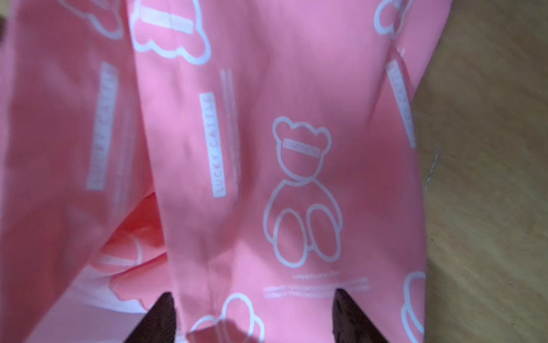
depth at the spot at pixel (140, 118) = 10 cm
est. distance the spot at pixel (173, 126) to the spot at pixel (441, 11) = 15 cm
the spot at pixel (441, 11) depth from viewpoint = 14 cm
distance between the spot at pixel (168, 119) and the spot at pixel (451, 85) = 17 cm
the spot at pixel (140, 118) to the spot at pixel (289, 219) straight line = 8 cm
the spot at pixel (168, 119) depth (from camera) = 10 cm
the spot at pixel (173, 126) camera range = 10 cm
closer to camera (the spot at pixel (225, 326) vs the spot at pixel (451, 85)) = the spot at pixel (225, 326)
